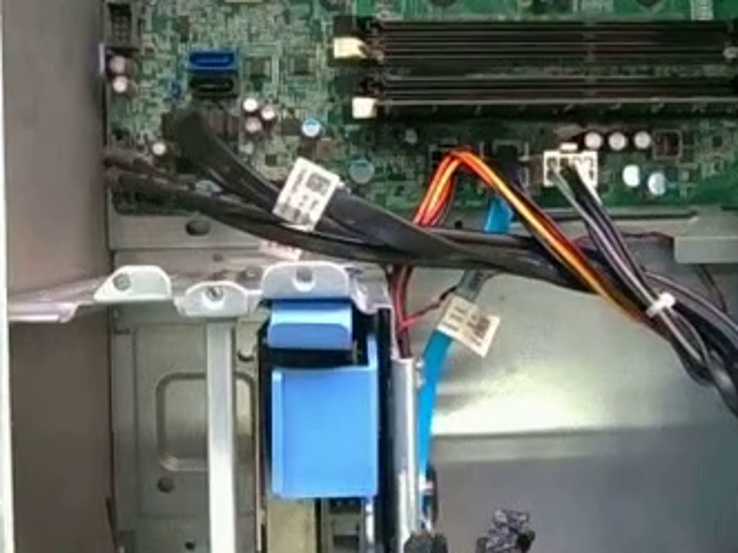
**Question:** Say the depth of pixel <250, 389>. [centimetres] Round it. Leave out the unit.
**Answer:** 19

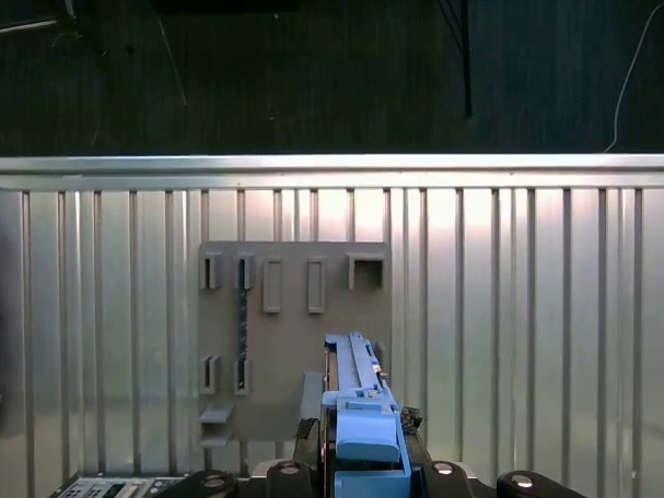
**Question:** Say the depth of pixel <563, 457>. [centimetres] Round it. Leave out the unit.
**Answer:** 47

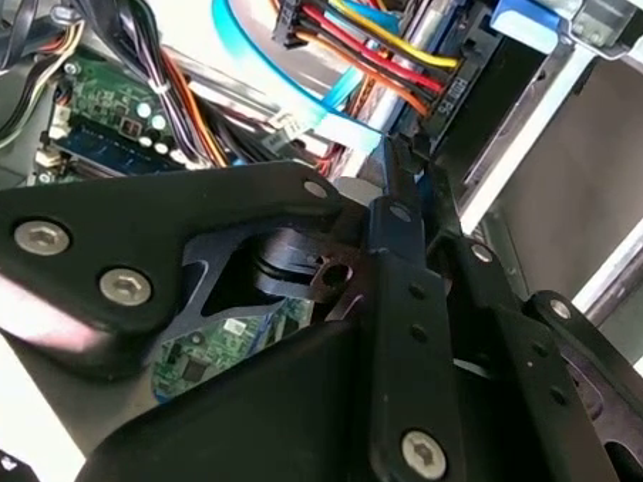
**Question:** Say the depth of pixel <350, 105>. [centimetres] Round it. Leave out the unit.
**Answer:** 24

